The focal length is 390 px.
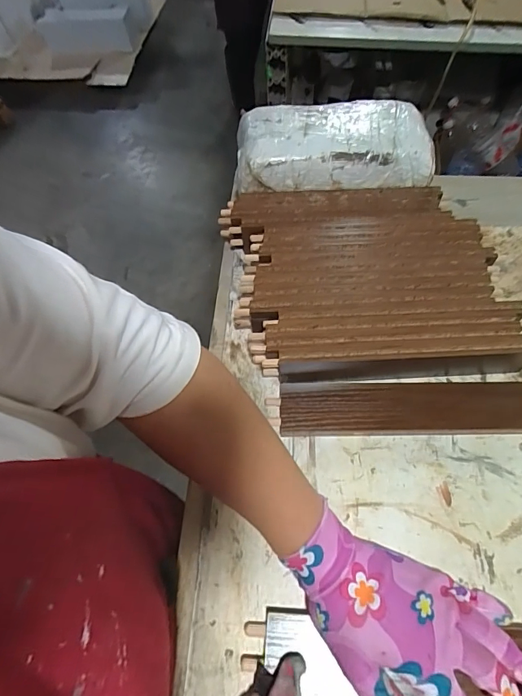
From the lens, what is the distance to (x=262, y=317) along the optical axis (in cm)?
40.6

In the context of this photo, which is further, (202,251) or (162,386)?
(202,251)

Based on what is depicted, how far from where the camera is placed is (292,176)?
46.7 cm

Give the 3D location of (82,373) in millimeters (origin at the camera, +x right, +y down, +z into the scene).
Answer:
(-94, 13, 217)

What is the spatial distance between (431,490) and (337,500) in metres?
0.088

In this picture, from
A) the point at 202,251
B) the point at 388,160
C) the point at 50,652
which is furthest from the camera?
the point at 202,251

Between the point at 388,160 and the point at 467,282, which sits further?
the point at 388,160

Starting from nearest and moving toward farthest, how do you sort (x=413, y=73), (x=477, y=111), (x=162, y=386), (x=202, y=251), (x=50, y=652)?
(x=50, y=652)
(x=162, y=386)
(x=413, y=73)
(x=477, y=111)
(x=202, y=251)

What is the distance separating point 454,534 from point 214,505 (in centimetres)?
21.3

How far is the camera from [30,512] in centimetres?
16.3

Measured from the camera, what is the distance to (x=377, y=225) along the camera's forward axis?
45.3 cm

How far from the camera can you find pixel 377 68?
3.102ft

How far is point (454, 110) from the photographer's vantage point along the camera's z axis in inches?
48.47

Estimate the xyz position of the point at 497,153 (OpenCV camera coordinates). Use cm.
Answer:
(76.3, -62.8, 117.9)

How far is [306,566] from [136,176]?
2.398 m

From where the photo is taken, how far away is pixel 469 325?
1.250 ft

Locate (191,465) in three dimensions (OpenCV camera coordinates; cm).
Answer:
(-4.7, 8.0, 28.0)

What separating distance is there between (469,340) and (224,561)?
11.92 inches

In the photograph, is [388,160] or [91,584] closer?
[91,584]

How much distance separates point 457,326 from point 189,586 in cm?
33.8

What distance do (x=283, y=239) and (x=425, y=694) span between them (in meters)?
0.404

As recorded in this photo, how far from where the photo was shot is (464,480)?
361 mm

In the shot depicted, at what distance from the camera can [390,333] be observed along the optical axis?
1.244ft
